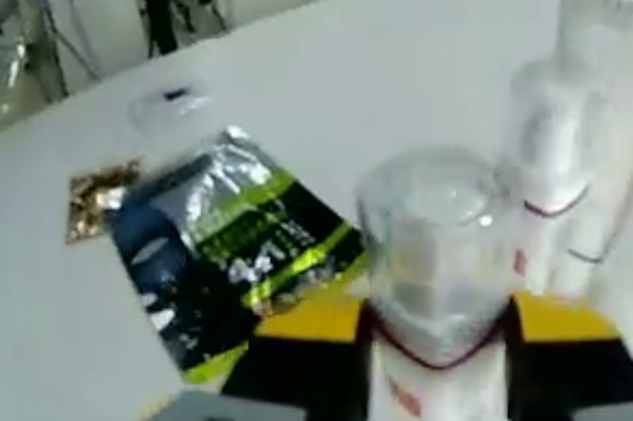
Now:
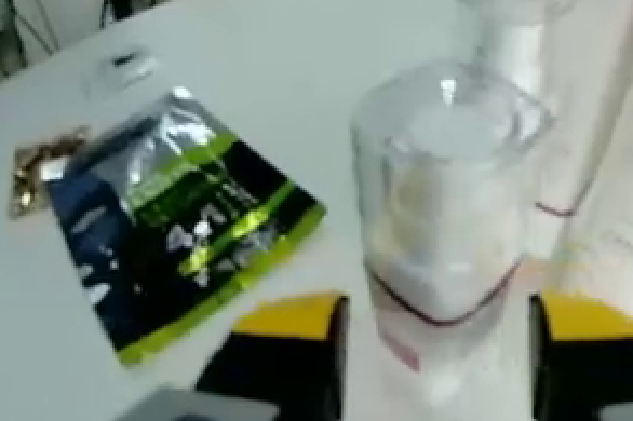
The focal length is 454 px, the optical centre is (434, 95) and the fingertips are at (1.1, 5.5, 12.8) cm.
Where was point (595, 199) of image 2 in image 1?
[620, 250]
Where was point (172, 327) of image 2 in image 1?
[234, 352]
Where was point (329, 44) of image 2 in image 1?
[374, 88]
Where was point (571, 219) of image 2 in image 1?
[599, 265]
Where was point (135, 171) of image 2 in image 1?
[194, 206]
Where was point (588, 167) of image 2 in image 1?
[617, 222]
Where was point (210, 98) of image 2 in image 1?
[262, 136]
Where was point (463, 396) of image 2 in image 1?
out of view
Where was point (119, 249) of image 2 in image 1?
[181, 279]
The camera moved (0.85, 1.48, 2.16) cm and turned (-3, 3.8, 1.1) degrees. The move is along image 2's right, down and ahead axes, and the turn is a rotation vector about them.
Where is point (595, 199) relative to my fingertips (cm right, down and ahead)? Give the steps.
Same point in image 1: (620, 250)
Lens distortion: too large to triangulate
Estimated depth ≈ 13.6 cm
Right of the camera ≈ 5.1 cm
Down from the camera ≈ 3.3 cm
From the fingertips = (right, down, depth) - fingertips = (5.1, 3.3, 13.6) - (1.1, 5.5, 12.8) = (4.0, -2.2, 0.8) cm
Between the fingers? no
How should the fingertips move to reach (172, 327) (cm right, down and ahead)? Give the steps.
Same point in image 1: (234, 352)
Lens distortion: too large to triangulate
Estimated depth ≈ 14.2 cm
Right of the camera ≈ -10.5 cm
Down from the camera ≈ 9.3 cm
From the fingertips = (right, down, depth) - fingertips = (-10.5, 9.3, 14.2) - (1.1, 5.5, 12.8) = (-11.6, 3.8, 1.4) cm
Between the fingers? no
